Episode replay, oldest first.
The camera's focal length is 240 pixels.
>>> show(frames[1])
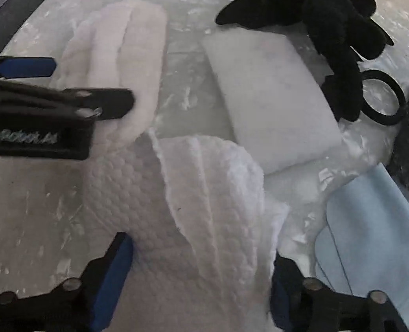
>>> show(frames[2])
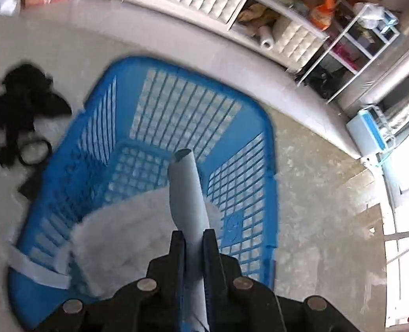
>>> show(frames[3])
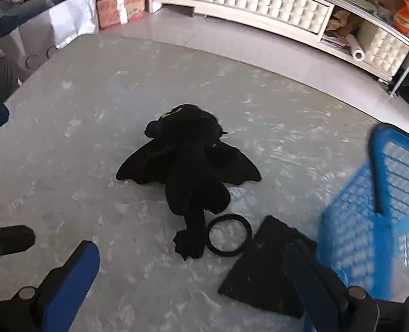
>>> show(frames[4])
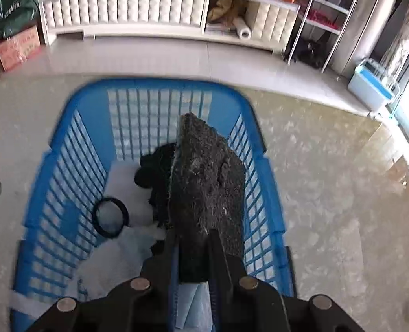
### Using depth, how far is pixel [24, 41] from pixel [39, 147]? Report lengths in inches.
Estimated: 54.7 inches.

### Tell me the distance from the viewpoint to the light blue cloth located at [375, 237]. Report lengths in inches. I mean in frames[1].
4.4 inches, roughly.

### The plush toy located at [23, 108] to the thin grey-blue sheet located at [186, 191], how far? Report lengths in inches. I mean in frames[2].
Roughly 10.5 inches.

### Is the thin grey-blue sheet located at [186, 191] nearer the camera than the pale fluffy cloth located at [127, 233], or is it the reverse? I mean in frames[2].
Going with the thin grey-blue sheet.

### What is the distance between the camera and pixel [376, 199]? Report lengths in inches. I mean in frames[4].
Estimated at 13.5 inches.

